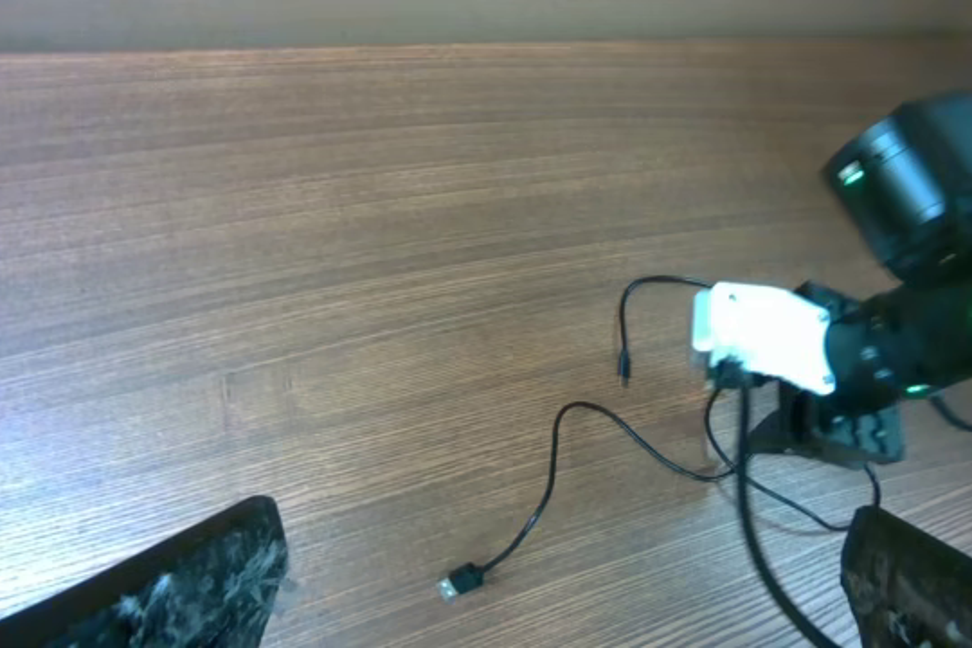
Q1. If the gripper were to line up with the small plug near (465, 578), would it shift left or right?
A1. left

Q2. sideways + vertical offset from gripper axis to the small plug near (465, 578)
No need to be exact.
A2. left 6 cm, down 22 cm

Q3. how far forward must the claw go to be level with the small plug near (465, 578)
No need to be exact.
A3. approx. 18 cm

